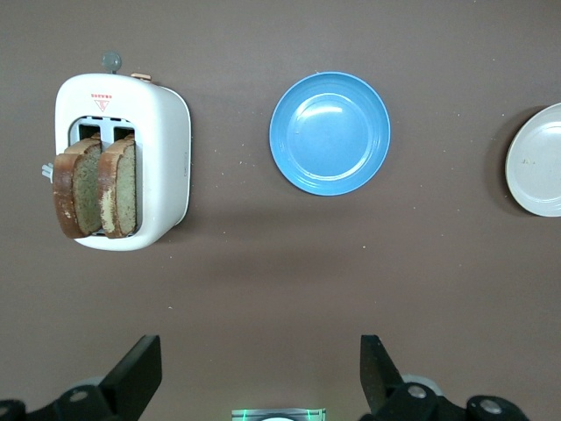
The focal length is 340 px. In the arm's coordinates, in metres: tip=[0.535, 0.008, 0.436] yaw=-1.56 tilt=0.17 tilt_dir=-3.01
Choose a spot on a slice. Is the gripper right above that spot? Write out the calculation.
Slice: at (74, 168)
Spot straight below the gripper: (271, 185)
Gap right in the image ≈ -0.204 m
Gap up in the image ≈ 0.062 m
Image right, in the arm's axes = (cos(yaw), sin(yaw)) = (cos(-1.56), sin(-1.56)) = (0.011, -1.000)
Image up, in the arm's axes = (-sin(yaw), cos(yaw)) = (1.000, 0.011)
Move = gap right * image right + gap up * image up = -0.204 * (0.011, -1.000) + 0.062 * (1.000, 0.011) = (0.060, 0.205) m
New position = tip + move = (0.535, 0.008) + (0.060, 0.205) = (0.595, 0.213) m
Distance to move = sqrt(0.060^2 + 0.205^2) = 0.214 m
Lined up (within 0.02 m)? 0.214 >= 0.02, so no
